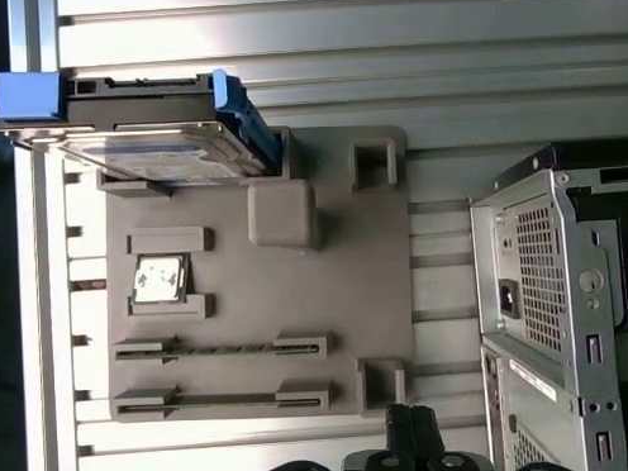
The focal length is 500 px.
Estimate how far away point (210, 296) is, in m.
0.359
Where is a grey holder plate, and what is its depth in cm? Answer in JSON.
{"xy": [346, 291], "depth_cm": 36.1}
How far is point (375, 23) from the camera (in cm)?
37.6
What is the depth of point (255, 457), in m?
0.361
